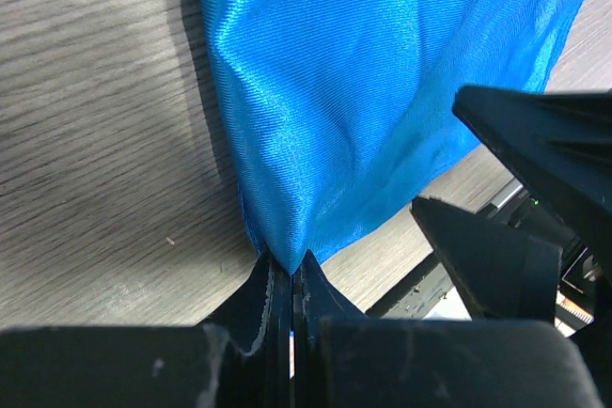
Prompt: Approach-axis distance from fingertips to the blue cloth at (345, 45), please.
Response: 0.028 m

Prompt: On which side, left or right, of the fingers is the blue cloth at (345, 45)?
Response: right

